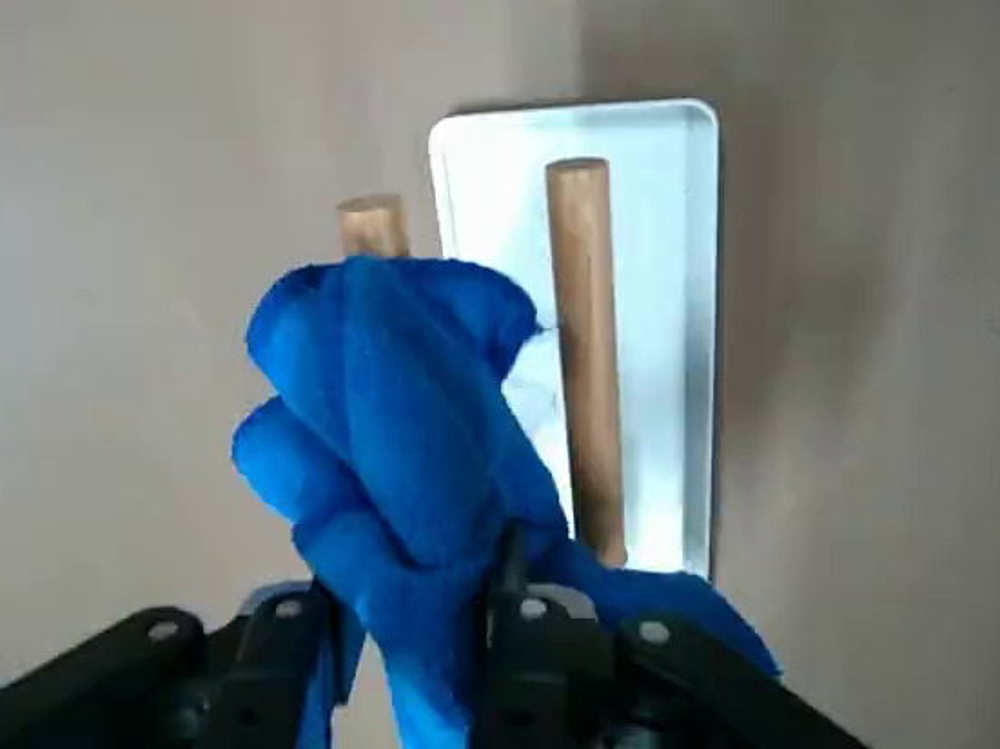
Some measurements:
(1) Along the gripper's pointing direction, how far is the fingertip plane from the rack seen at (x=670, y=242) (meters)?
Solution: ~0.113 meters
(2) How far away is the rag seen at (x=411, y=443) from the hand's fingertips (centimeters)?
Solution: ~4.8 centimeters
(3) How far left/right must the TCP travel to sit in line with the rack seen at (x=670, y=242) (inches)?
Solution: Right: 3.2 inches
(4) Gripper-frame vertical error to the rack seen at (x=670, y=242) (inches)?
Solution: Up: 2.6 inches
